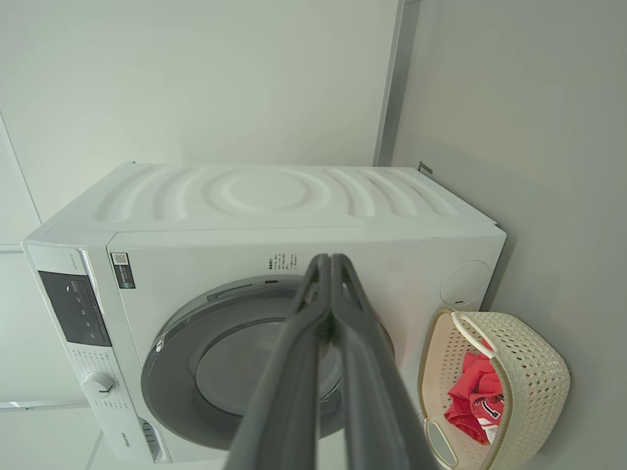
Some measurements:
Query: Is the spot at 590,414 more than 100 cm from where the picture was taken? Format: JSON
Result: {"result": false}
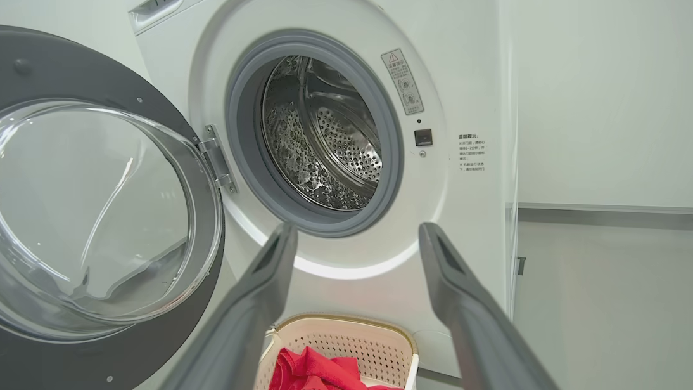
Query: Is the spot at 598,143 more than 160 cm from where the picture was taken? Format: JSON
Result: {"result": false}
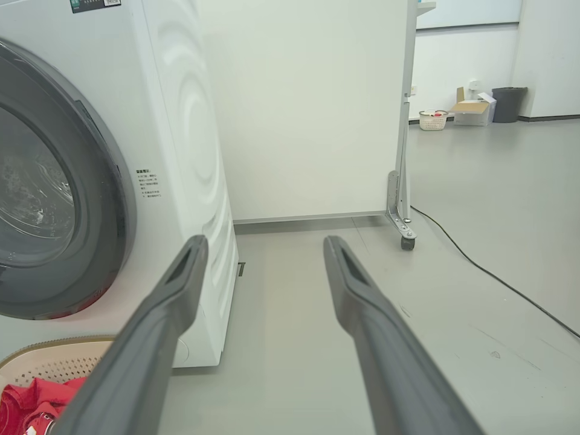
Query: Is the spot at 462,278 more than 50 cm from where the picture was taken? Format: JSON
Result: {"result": true}
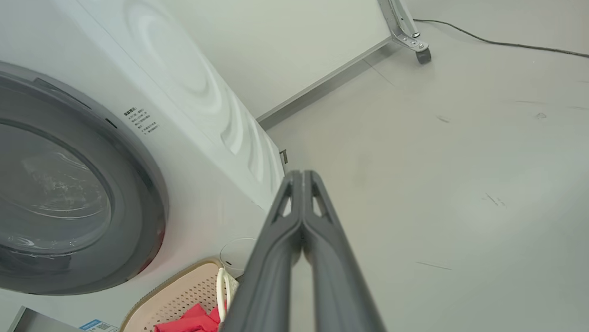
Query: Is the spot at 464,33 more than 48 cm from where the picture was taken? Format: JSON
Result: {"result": true}
